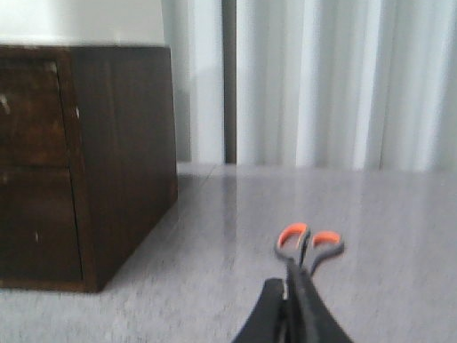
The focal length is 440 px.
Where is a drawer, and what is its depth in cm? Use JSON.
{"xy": [32, 131], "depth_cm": 34.8}
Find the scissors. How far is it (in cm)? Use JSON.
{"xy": [295, 247], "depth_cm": 50.0}
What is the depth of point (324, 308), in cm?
9.4
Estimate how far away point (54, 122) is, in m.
0.34
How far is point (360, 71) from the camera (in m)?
0.76
